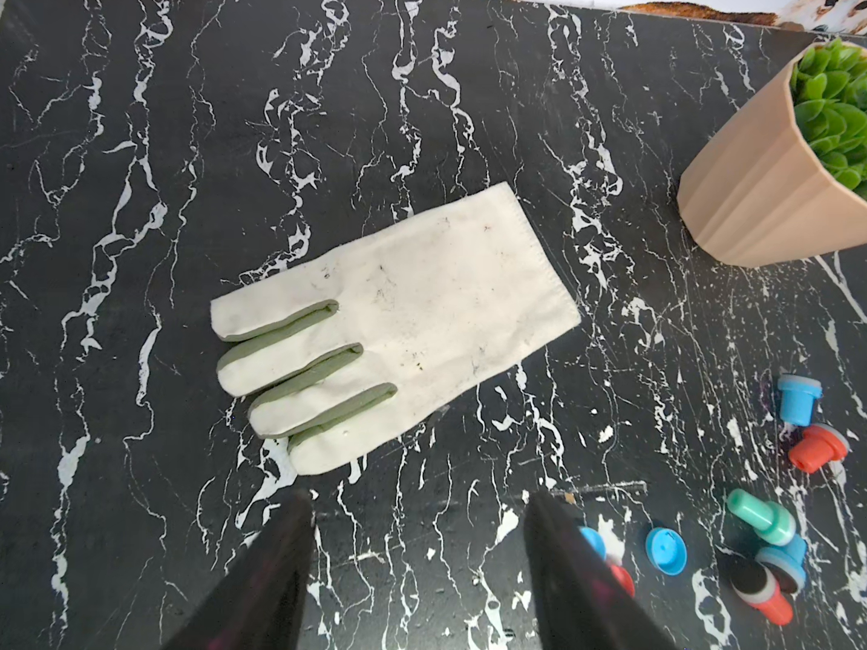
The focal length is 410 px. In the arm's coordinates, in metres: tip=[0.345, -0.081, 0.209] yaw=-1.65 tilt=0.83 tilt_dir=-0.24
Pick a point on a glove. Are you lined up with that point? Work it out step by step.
Glove: at (408, 321)
Spot straight below the gripper: (375, 467)
Gap right in the picture ≈ 0.021 m
Gap up in the picture ≈ 0.094 m
Picture right, in the arm's axes = (cos(yaw), sin(yaw)) = (cos(-1.65), sin(-1.65)) = (-0.079, -0.997)
Picture up, in the arm's axes = (-sin(yaw), cos(yaw)) = (0.997, -0.079)
Move = gap right · picture right + gap up · picture up = 0.021 · (-0.079, -0.997) + 0.094 · (0.997, -0.079) = (0.092, -0.028) m
Target = tip + move = (0.345, -0.081) + (0.092, -0.028) = (0.437, -0.109) m
Length of the move = √(0.092² + (-0.028)²) = 0.096 m
Lined up (within 0.02 m)? 0.096 ≥ 0.02, so no
